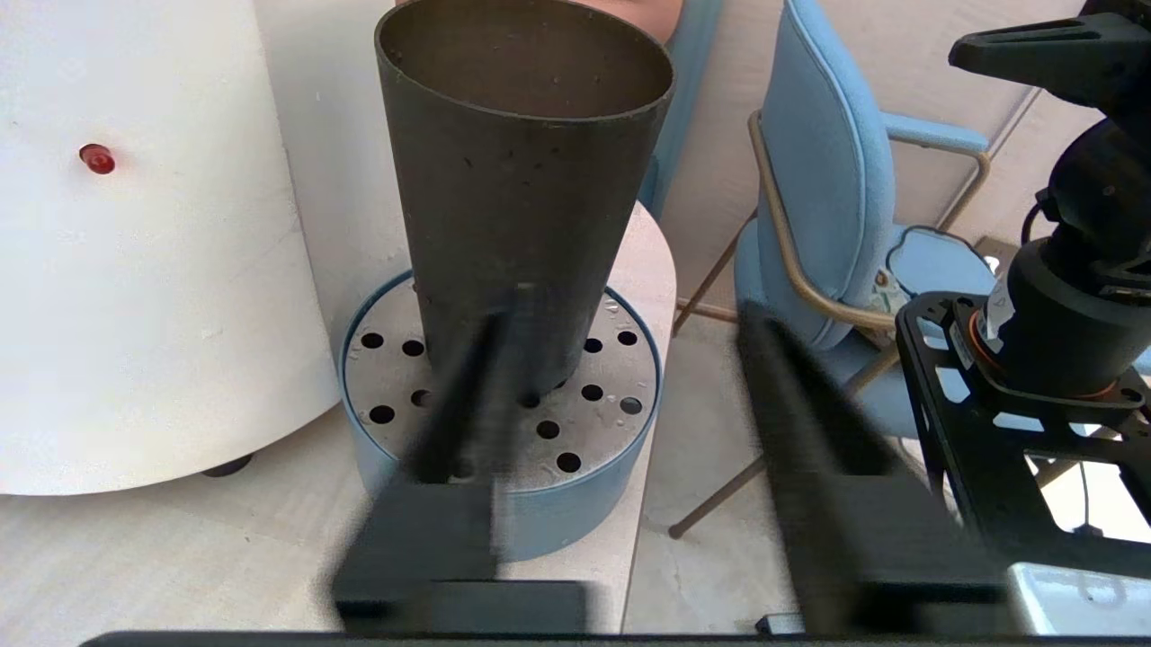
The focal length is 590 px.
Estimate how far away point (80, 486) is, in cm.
20.0
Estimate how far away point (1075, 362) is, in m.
0.349
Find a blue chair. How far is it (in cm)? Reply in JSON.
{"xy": [828, 180], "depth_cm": 62.4}
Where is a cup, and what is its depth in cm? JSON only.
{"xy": [522, 197], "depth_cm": 13.9}
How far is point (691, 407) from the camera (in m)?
1.190
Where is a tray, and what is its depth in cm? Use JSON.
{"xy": [539, 520], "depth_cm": 20.2}
